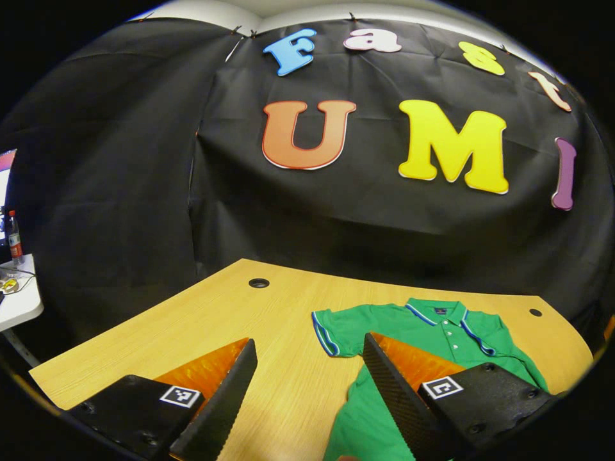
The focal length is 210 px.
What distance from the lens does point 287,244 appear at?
714mm

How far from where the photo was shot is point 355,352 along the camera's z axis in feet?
0.92

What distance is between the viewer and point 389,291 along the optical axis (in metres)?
0.50

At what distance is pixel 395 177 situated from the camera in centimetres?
55.5

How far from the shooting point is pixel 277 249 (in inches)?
28.80

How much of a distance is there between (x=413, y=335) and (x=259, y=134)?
2.670 feet

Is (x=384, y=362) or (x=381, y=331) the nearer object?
(x=384, y=362)

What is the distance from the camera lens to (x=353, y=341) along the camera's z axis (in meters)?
0.31

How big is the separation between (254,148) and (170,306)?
0.62 metres

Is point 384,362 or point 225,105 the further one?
point 225,105

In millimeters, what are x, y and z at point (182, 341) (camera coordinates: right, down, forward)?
(-219, 218, 260)

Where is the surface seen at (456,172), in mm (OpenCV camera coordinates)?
(444, -200, 475)

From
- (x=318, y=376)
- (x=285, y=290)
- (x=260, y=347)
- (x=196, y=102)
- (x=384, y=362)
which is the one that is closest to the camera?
(x=384, y=362)

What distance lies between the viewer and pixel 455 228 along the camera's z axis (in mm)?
508

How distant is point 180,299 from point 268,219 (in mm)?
432

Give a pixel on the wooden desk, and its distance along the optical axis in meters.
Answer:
(209, 320), 0.335 meters

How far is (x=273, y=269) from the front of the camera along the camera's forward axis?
0.58 m

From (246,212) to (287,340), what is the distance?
0.56 meters
